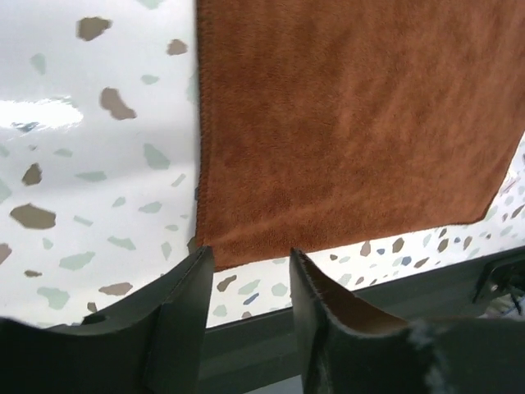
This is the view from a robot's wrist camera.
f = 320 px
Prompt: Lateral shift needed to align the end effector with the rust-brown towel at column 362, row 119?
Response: right by 7.4cm

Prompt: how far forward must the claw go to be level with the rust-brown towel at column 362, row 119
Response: 10.7cm

